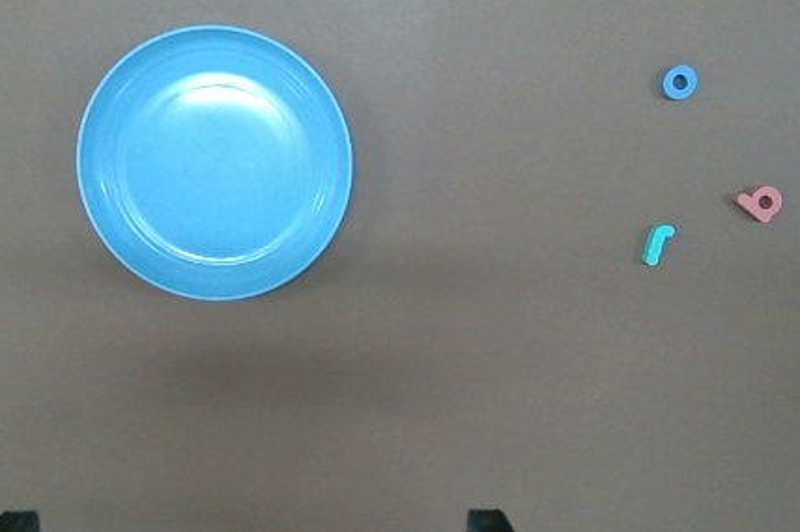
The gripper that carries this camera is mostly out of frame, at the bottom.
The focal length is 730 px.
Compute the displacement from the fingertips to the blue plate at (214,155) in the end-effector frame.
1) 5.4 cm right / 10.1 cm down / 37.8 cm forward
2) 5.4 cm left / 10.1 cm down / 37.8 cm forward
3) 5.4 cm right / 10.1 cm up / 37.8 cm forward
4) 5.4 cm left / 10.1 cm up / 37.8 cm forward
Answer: 4
